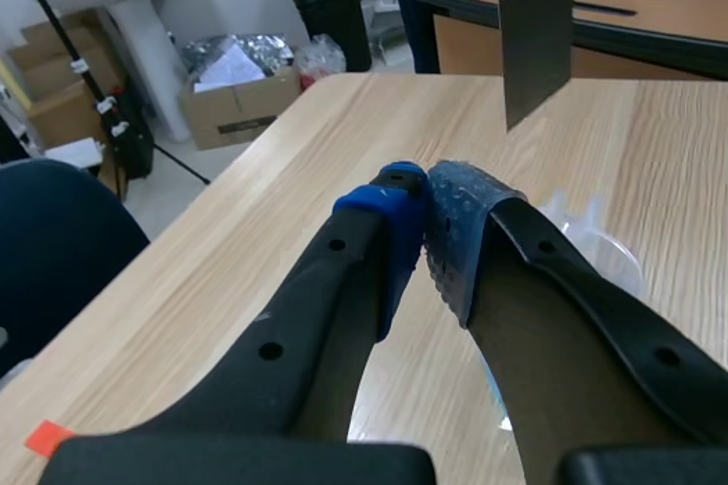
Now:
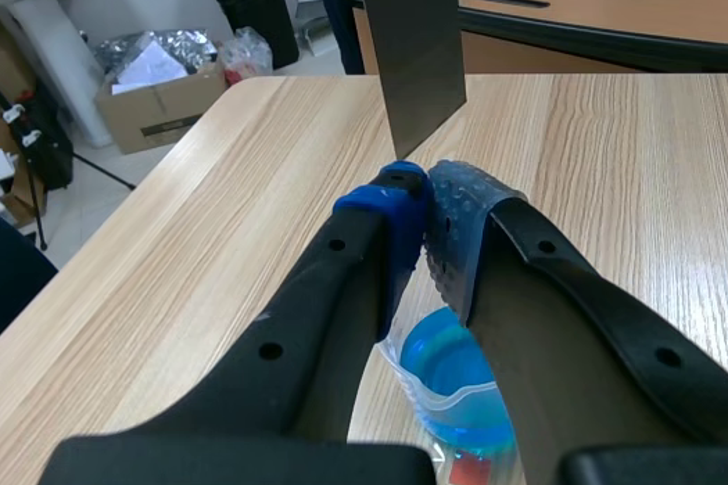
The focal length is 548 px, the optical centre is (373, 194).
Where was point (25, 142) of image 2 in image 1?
[114, 132]
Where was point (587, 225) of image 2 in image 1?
[670, 222]
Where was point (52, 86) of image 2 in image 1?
[139, 83]
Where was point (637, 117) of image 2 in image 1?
[726, 122]
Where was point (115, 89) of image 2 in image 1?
[197, 87]
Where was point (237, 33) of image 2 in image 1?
[314, 40]
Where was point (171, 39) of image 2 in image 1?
[251, 43]
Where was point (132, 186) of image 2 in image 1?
[207, 181]
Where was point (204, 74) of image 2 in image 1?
[281, 77]
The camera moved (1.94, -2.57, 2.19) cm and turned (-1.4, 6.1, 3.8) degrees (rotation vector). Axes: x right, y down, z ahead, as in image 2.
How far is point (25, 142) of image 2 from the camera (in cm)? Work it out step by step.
Same point in image 1: (114, 132)
Lens distortion: small
Corrected for the turn = (114, 132) rotated by (1.4, -6.1, -3.8) degrees = (33, 135)
Parallax in x = 33 - 25 = 8 px, too small to triangulate
Depth by eye ~ 173.1 cm
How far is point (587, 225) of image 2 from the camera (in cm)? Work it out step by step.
Same point in image 1: (670, 222)
Lens distortion: small
Corrected for the turn = (670, 222) rotated by (1.4, -6.1, -3.8) degrees = (599, 191)
Parallax in y = 191 - 225 = -34 px
Pixels from centre = 191 - 194 = -3 px
Depth = (focal length * move down - pixels from centre * move ahead) / parallax = (548 * (-2.57) - (-3) * 2.19) / (-34) = (-1408.36 - (-6.57)) / (-34) = -1401.79 / (-34) = 41.2 cm
